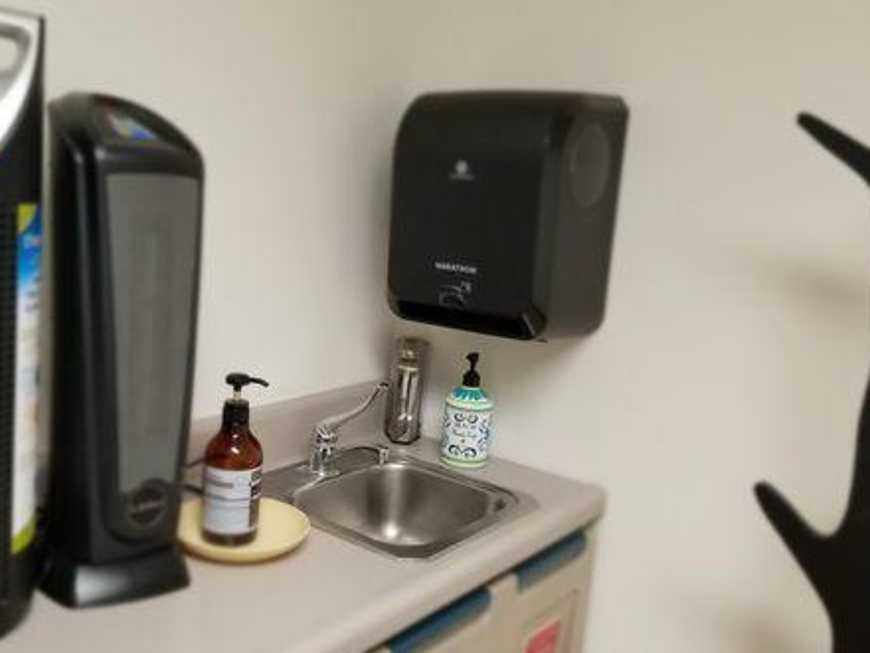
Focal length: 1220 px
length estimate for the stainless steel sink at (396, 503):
0.43 m
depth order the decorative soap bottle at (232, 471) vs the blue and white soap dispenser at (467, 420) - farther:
the blue and white soap dispenser
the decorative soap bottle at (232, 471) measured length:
0.22 m
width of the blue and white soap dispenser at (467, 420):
0.07 m
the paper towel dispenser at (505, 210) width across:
0.34 m
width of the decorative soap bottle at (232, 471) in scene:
0.07 m
